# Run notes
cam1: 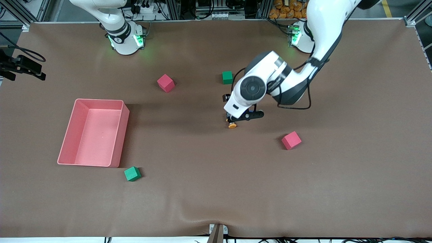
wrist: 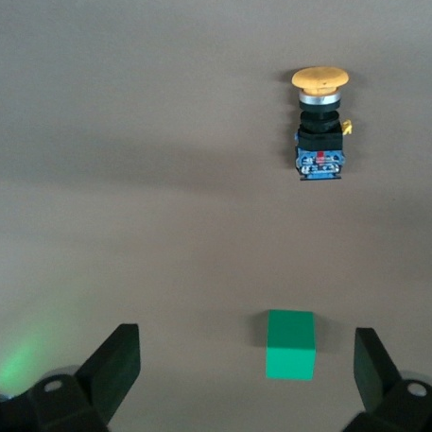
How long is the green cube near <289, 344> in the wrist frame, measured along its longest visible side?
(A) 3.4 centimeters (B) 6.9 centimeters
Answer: (B)
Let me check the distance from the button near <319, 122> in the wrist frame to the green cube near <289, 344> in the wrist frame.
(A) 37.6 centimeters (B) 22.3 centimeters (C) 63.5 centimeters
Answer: (B)
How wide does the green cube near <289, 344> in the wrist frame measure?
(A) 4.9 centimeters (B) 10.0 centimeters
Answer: (A)
